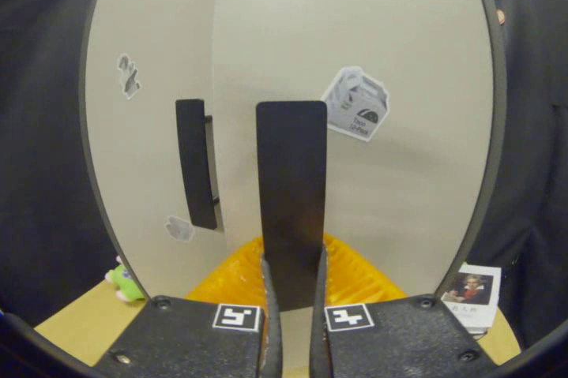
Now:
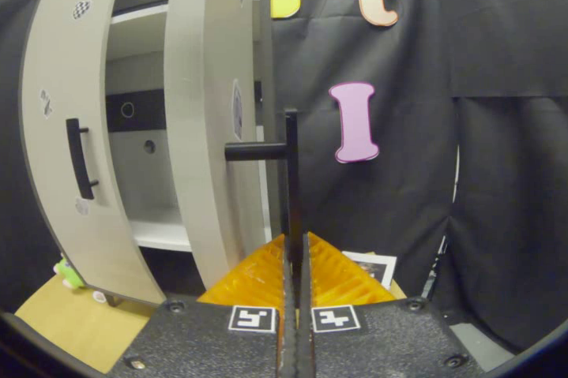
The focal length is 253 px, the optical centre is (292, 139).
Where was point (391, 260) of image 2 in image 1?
[496, 271]
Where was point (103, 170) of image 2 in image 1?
[236, 181]
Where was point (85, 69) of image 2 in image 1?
[210, 25]
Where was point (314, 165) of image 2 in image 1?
hidden
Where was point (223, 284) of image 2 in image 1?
on the gripper
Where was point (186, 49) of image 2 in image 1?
moved
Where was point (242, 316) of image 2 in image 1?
on the gripper
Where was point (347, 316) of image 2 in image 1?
on the gripper
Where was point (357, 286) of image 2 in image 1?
on the gripper
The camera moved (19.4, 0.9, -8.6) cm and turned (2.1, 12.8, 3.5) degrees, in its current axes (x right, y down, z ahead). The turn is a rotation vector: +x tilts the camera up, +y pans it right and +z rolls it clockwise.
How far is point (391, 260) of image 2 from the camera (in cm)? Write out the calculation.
In image 1: (496, 271)
Lens distortion: too large to triangulate
Depth ≈ 59.2 cm
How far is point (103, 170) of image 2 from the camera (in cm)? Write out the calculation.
In image 1: (236, 181)
Lens distortion: too large to triangulate
Depth ≈ 32.5 cm
